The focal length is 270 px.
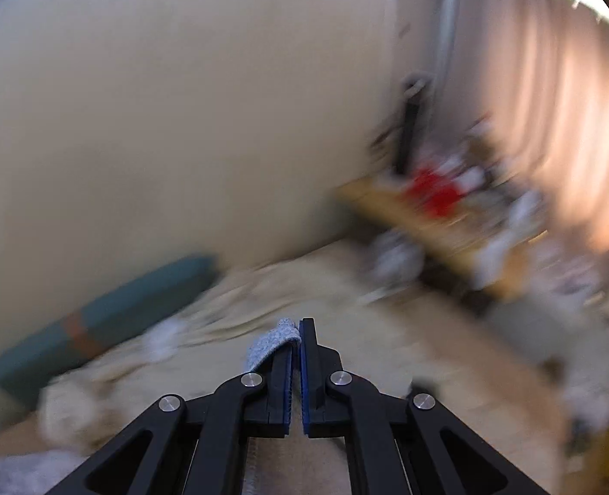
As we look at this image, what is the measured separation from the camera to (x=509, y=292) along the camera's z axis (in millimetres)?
693

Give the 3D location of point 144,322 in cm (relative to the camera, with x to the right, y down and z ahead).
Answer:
(-48.6, 22.8, 68.2)

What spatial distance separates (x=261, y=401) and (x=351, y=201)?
1.095 m

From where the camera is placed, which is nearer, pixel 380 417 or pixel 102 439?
pixel 380 417

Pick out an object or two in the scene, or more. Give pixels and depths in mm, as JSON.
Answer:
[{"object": "beige wall", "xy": [166, 118], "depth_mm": 532}, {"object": "cluttered wooden table", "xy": [446, 222], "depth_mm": 941}]

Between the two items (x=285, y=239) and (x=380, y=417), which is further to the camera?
(x=285, y=239)

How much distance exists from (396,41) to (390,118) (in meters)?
0.394

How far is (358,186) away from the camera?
114.7 cm

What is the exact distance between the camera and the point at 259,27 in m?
0.534

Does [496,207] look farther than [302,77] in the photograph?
Yes

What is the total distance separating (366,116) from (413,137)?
0.770 ft

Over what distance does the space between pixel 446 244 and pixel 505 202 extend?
535 millimetres

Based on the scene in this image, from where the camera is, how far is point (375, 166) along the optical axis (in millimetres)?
1230

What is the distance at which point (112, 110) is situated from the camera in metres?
0.426

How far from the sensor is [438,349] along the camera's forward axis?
2.424 ft

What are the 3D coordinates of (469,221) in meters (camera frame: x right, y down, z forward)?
(0.680, -0.110, 0.940)

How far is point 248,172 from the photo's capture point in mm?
794

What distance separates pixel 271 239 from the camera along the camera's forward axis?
3.288 feet
